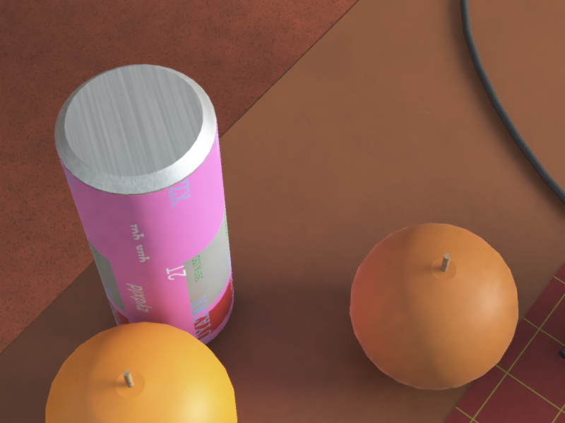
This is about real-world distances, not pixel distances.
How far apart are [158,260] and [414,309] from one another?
0.319ft

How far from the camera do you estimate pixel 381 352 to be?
1.238ft

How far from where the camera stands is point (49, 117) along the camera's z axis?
5.409ft

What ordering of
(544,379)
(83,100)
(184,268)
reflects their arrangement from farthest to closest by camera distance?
(544,379)
(184,268)
(83,100)

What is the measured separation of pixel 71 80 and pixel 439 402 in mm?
1388

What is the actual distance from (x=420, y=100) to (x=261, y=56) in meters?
1.251

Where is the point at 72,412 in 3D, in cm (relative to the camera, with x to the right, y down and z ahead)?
(-7.3, 7.1, 34.2)

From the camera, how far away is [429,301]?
364mm

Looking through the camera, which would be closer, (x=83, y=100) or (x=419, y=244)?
(x=83, y=100)

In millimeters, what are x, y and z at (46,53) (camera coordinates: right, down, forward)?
(-415, -279, 1723)

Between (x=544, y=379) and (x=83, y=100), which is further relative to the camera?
(x=544, y=379)

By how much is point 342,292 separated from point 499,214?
0.085 metres

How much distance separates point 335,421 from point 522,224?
130mm

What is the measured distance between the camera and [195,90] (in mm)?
324

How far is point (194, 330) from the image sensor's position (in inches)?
15.74

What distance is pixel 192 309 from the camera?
38.3 centimetres

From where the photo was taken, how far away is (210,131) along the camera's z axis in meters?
0.318

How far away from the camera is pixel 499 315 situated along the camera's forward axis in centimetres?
37.0

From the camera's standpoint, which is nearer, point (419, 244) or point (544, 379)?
point (419, 244)

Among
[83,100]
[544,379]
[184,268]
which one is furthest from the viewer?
[544,379]

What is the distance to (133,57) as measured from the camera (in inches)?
67.62

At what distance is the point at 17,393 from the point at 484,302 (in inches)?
7.72

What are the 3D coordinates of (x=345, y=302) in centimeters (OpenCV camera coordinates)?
(2.8, 4.0, 43.1)
